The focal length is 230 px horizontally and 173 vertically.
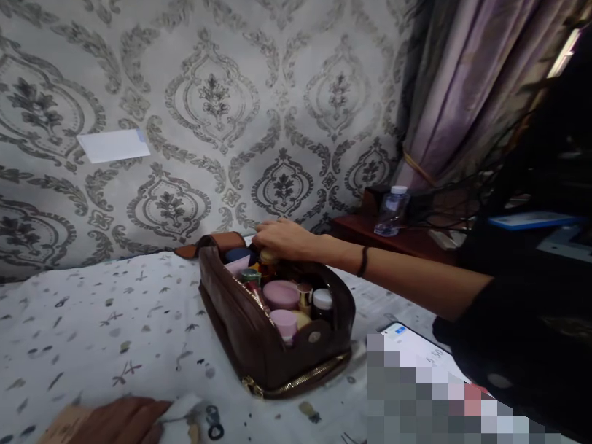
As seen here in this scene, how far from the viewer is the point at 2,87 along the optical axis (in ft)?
0.911

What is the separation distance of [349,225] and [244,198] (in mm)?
375

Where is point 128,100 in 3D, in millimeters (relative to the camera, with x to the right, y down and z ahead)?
(-338, -332, 394)

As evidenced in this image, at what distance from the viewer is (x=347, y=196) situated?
911mm

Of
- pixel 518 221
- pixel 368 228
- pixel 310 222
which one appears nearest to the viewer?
pixel 518 221

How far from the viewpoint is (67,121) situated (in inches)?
13.89

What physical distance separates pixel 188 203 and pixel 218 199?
0.083 m

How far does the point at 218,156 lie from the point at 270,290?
0.444m

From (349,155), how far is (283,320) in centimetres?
71.0

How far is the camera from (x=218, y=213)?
64.8 centimetres

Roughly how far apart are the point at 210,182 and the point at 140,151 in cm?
19.2

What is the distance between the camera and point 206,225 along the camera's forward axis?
0.646 meters

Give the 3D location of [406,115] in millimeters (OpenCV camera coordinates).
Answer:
(340, -461, 858)

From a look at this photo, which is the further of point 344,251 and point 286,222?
point 286,222

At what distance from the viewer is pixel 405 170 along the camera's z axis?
0.947 m

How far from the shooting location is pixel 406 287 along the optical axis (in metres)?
0.260

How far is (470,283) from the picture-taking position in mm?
232

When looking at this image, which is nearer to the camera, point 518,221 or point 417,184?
point 518,221

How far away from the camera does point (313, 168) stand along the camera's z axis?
748 millimetres

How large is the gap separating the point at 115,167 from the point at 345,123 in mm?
656

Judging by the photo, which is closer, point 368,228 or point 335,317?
point 335,317

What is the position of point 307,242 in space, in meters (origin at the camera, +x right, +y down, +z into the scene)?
(0.012, 0.037, 0.333)

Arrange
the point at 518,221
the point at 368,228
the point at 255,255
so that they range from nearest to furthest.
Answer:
the point at 255,255 < the point at 518,221 < the point at 368,228
